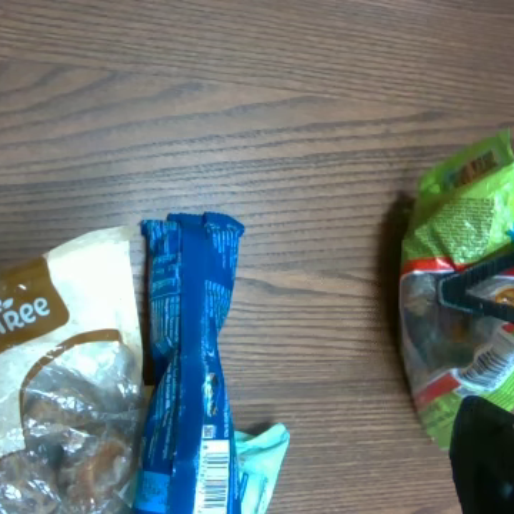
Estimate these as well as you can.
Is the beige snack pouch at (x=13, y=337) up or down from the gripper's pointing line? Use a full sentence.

In the end effector's frame, the vertical direction toward the beige snack pouch at (x=13, y=337) is down.

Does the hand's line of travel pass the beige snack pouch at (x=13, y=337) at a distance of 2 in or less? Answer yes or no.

no

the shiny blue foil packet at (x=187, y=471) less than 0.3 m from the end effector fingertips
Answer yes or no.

yes

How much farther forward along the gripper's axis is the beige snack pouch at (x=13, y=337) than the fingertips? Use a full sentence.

Depth-wise, along the approach, the beige snack pouch at (x=13, y=337) lies in front of the fingers by 11.6 cm.

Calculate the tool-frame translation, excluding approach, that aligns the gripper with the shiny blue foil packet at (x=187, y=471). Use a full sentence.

The in-plane displacement from the gripper axis to the shiny blue foil packet at (x=187, y=471) amounts to 0.6 cm to the left and 11.7 cm down.

